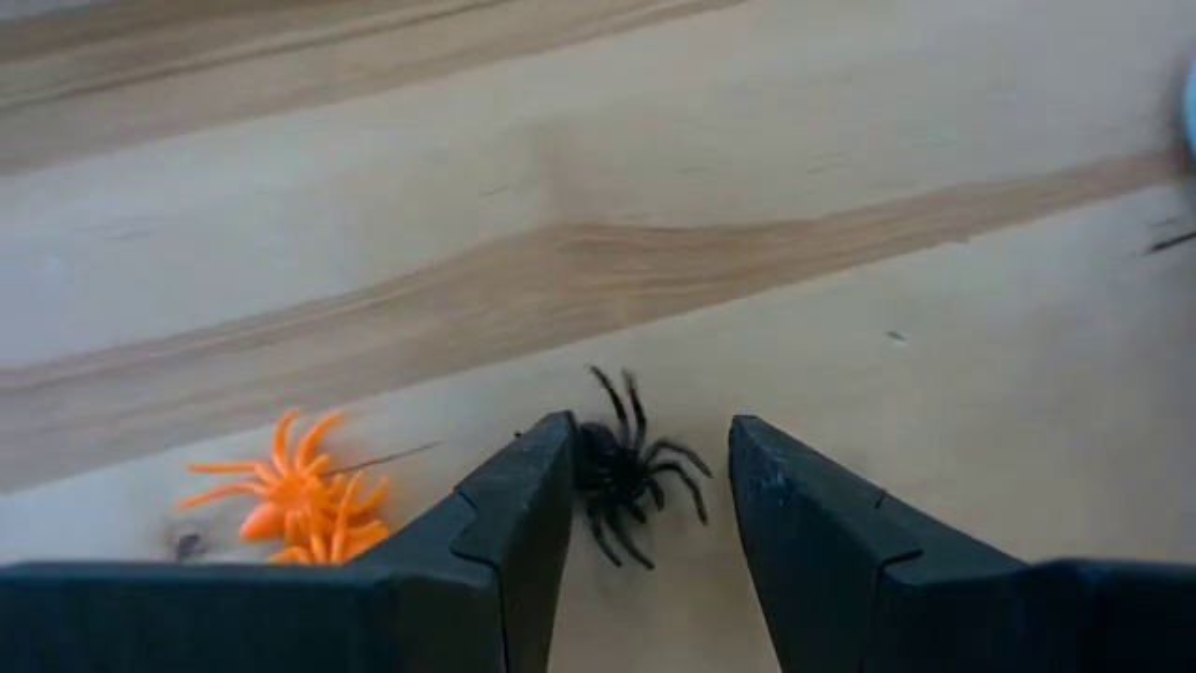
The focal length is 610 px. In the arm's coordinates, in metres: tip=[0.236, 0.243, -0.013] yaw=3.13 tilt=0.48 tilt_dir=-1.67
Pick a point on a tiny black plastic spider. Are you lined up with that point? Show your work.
Tiny black plastic spider: at (617, 468)
Spot straight below the gripper: (658, 447)
Offset right in the image ≈ -0.007 m
Offset up in the image ≈ -0.003 m
Image right, in the arm's axes = (cos(yaw), sin(yaw)) = (cos(3.13), sin(3.13)) = (-1.000, 0.012)
Image up, in the arm's axes = (-sin(yaw), cos(yaw)) = (-0.012, -1.000)
Move = offset right * image right + offset up * image up = -0.007 * (-1.000, 0.012) + (-0.003) * (-0.012, -1.000) = (0.007, 0.003) m
Target = tip + move = (0.236, 0.243) + (0.007, 0.003) = (0.243, 0.246) m
Length of the move = sqrt(0.007^2 + 0.003^2) = 0.008 m
Lined up (within 0.02 m)? 0.008 < 0.02, so yes
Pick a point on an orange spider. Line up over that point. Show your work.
Orange spider: at (292, 488)
Spot straight below the gripper: (658, 447)
Offset right in the image ≈ -0.062 m
Offset up in the image ≈ -0.007 m
Image right, in the arm's axes = (cos(yaw), sin(yaw)) = (cos(3.13), sin(3.13)) = (-1.000, 0.012)
Image up, in the arm's axes = (-sin(yaw), cos(yaw)) = (-0.012, -1.000)
Move = offset right * image right + offset up * image up = -0.062 * (-1.000, 0.012) + (-0.007) * (-0.012, -1.000) = (0.062, 0.006) m
Target = tip + move = (0.236, 0.243) + (0.062, 0.006) = (0.298, 0.249) m
Length of the move = sqrt(0.062^2 + 0.006^2) = 0.062 m
Lined up already (within 0.02 m)? 0.062 >= 0.02, so no
